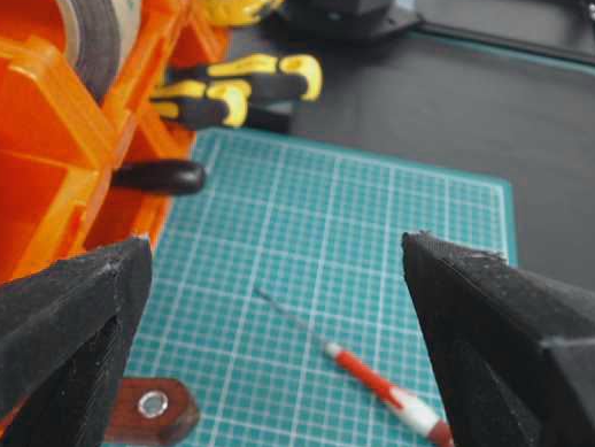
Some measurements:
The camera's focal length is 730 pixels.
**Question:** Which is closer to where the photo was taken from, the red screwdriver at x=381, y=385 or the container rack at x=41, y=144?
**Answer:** the container rack

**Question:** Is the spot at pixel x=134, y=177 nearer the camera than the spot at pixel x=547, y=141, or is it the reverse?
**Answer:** the spot at pixel x=134, y=177

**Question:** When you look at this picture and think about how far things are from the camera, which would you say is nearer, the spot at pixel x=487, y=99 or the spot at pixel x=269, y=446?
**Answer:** the spot at pixel x=269, y=446

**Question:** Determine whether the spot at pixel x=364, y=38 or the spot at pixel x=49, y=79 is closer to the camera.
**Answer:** the spot at pixel x=49, y=79

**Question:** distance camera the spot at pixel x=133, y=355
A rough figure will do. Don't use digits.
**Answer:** fifty centimetres

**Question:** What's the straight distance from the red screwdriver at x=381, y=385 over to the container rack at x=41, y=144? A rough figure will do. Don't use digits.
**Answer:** thirty-one centimetres

